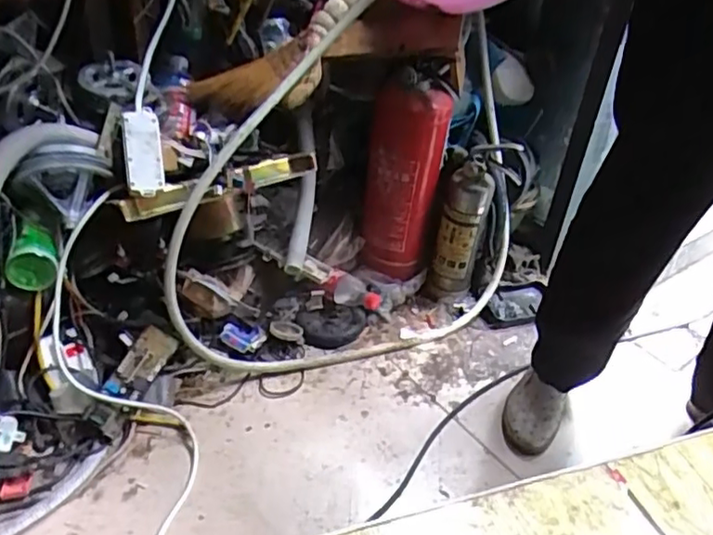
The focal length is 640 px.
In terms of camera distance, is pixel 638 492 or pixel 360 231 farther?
pixel 360 231

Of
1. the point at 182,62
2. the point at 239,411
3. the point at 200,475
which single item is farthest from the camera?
the point at 182,62

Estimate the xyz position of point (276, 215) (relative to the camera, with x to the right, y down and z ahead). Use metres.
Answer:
(-0.153, -0.100, 1.227)

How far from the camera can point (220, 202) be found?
1083mm

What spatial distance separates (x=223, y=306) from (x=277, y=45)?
0.517 m

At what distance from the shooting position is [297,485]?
3.169 feet

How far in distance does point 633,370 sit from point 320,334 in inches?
25.73

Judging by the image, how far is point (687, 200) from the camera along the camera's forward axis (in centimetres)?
82.9

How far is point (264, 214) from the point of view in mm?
1199

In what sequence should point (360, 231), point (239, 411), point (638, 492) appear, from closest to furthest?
point (638, 492), point (239, 411), point (360, 231)

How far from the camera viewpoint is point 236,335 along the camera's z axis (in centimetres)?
116.9

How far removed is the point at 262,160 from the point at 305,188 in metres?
0.097

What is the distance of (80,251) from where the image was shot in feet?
3.651

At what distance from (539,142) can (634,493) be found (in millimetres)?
1144

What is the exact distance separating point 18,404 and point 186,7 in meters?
0.714

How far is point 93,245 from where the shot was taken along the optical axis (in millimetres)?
1108

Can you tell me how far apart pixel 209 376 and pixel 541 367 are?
0.590 m

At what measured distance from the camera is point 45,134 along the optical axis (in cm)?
97.3

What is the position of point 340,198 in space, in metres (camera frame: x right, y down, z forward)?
(-0.033, -0.146, 1.343)

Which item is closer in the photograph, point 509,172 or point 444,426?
point 444,426

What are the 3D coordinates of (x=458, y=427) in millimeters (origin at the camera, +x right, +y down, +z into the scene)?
(175, 276, 1087)

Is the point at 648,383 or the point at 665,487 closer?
the point at 665,487

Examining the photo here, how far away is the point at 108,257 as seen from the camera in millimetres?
1114
